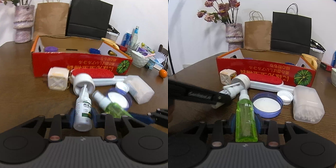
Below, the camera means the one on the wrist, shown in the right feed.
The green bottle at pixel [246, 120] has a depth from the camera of 11 cm.
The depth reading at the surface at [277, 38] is 54 cm.
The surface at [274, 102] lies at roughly 21 cm from the camera.
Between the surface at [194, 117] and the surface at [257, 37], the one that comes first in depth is the surface at [194, 117].
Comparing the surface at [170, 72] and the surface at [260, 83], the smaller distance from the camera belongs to the surface at [260, 83].
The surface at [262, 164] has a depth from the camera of 4 cm.
